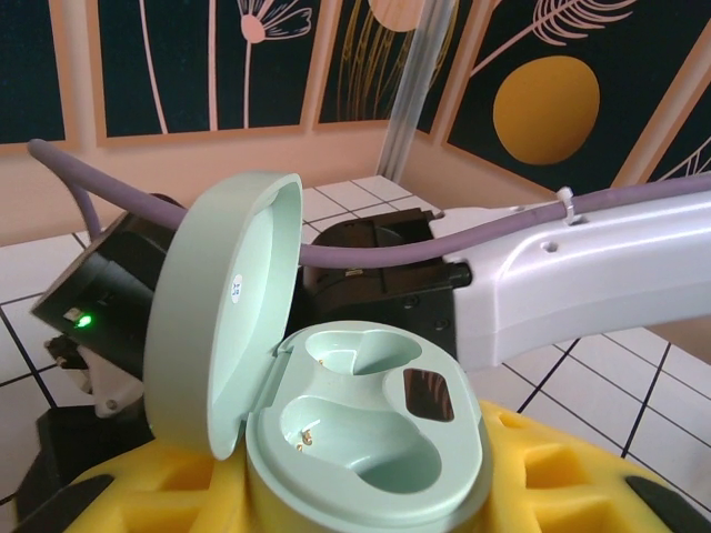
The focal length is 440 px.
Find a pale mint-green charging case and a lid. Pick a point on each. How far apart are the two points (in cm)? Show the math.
Pale mint-green charging case: pixel (341, 454), depth: about 7.2 cm
Lid: pixel (208, 382), depth: about 5.6 cm
Offset across the image: about 2.3 cm
Depth offset = 7.2 - 5.6 = 1.6 cm
Total distance = sqrt(offset across the image^2 + depth offset^2) = sqrt(2.3^2 + 1.6^2) = 2.8 cm
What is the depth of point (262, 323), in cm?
9.6
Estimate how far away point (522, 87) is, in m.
0.762
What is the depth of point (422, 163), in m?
0.932
